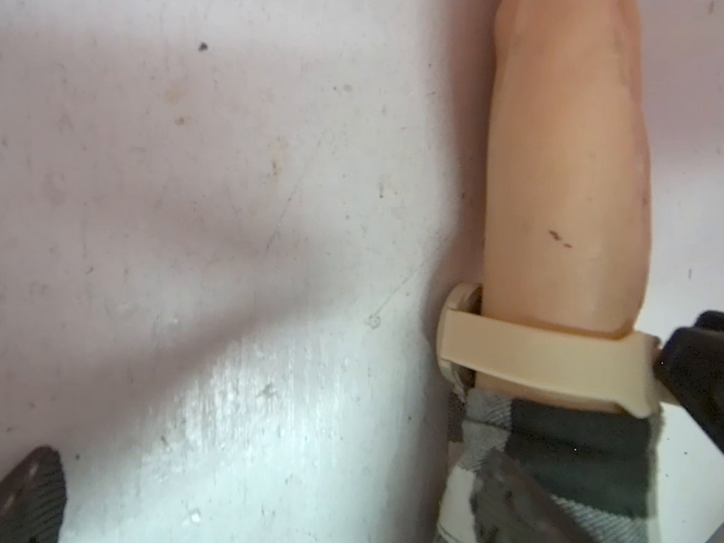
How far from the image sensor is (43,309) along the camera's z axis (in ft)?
0.27

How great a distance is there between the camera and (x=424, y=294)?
0.16 m

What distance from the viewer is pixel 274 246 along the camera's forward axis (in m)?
0.12

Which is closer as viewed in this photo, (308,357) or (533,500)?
(533,500)

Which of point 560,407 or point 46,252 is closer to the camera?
point 46,252

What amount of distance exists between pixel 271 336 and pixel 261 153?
43 millimetres

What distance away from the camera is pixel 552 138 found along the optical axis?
0.450 feet

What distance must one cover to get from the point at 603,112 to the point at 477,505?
3.81 inches

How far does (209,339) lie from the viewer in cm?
10.9

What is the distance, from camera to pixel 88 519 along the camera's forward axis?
0.321 feet

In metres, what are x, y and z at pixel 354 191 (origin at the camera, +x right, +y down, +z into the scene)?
(-0.003, -0.020, 0.130)

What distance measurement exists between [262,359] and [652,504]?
0.11 m

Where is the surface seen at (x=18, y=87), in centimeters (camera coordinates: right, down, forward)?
(-6.0, -3.0, 7.1)

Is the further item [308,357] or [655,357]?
[655,357]

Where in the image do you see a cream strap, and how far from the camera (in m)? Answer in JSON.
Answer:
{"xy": [537, 355], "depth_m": 0.145}

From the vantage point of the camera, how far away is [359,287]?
0.14 m

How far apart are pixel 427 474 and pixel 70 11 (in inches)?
6.44

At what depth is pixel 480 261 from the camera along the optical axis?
17.4 cm
